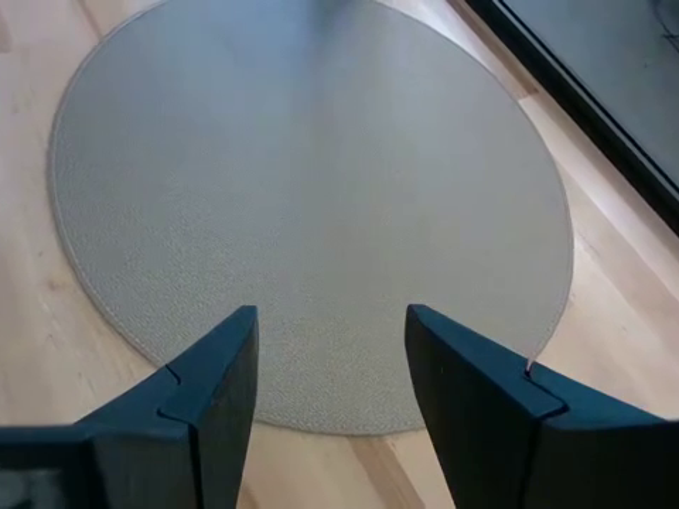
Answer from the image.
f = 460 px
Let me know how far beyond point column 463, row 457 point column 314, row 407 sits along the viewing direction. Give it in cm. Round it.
17
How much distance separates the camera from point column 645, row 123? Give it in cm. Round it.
197
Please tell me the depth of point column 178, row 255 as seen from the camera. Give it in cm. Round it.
26
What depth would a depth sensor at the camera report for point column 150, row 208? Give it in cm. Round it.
27
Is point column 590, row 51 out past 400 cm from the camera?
no
